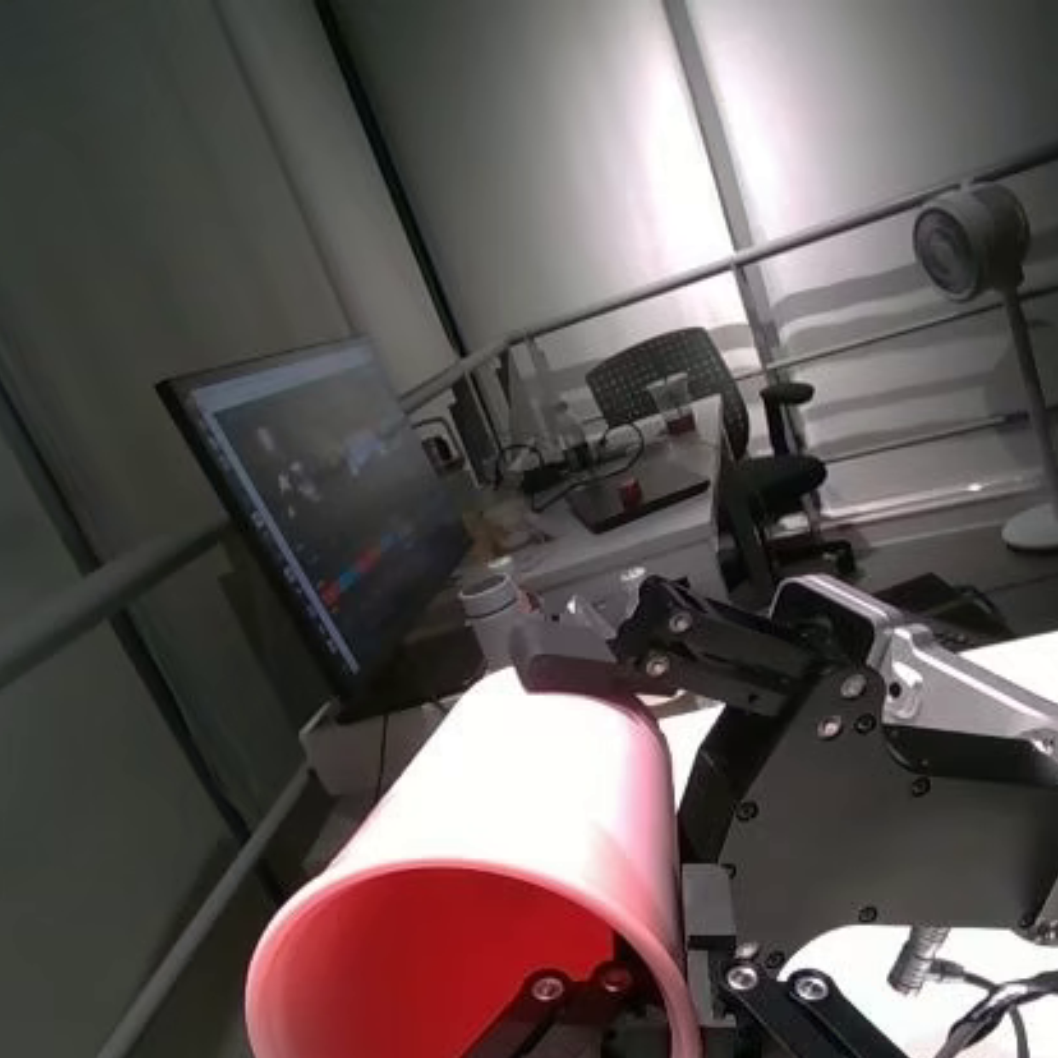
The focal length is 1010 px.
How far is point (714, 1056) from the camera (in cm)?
13.5
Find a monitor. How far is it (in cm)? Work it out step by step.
Pixel: (307, 509)
Endpoints: (259, 360), (414, 624)
Span in pixels = √((414 − 259)² + (624 − 360)²) = 306 px
Actual span ≈ 36.7 cm
Distance from the camera = focal length × actual span ÷ span in pixels = 1010 × 36.7 ÷ 306 = 121.1 cm
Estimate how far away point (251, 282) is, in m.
2.115
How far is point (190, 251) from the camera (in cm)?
187.4
